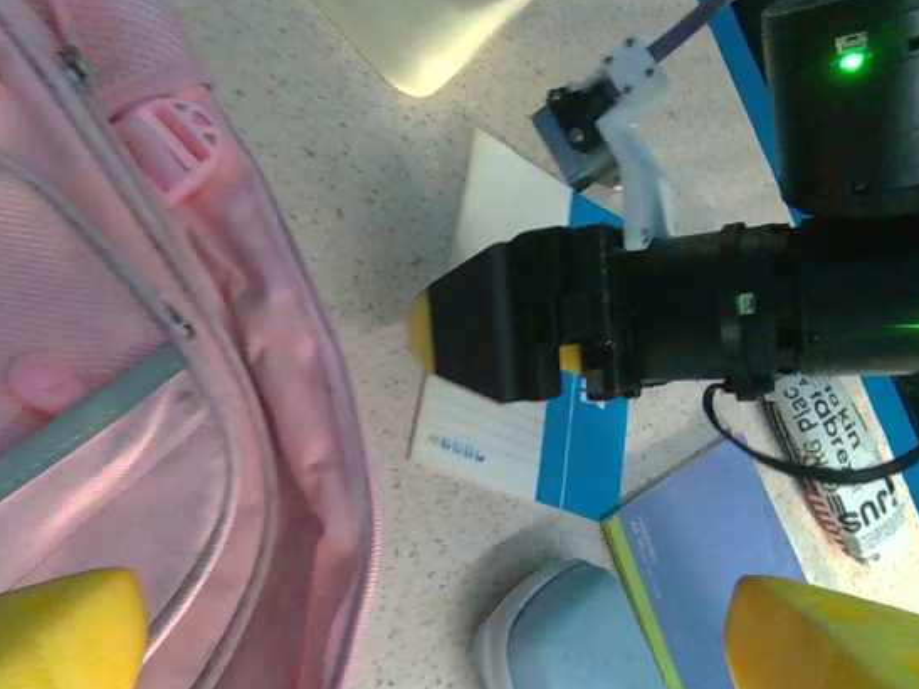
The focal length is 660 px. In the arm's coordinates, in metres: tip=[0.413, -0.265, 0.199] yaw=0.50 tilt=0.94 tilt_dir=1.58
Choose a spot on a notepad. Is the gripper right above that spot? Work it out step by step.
Notepad: pixel (509, 446)
Spot straight below the gripper: (206, 595)
Gap right in the picture ~ 0.161 m
Gap up in the picture ~ 0.073 m
Picture right, in the arm's axes = (cos(yaw), sin(yaw)) = (cos(0.50), sin(0.50)) = (0.878, 0.479)
Picture up, in the arm's axes = (-sin(yaw), cos(yaw)) = (-0.479, 0.878)
Move = gap right * picture right + gap up * picture up = 0.161 * (0.878, 0.479) + 0.073 * (-0.479, 0.878) = (0.106, 0.141) m
Goal = tip + move = (0.413, -0.265) + (0.106, 0.141) = (0.519, -0.124) m
Length of the move = sqrt(0.106**2 + 0.141**2) = 0.176 m
Lined up (within 0.02 m)? 0.176 >= 0.02, so no
